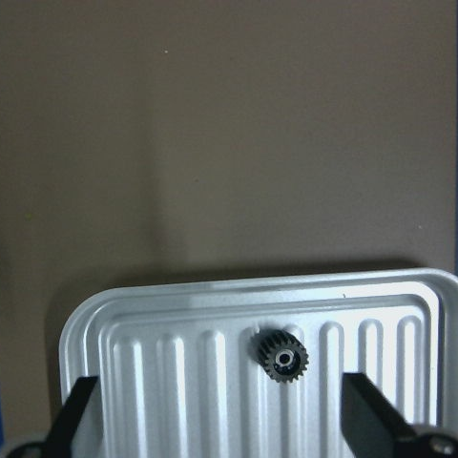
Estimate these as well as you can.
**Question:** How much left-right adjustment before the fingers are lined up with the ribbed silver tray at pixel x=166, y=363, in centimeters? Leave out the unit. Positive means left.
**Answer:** 2.1

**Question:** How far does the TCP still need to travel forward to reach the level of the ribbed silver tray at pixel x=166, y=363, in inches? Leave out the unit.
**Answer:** 2.1

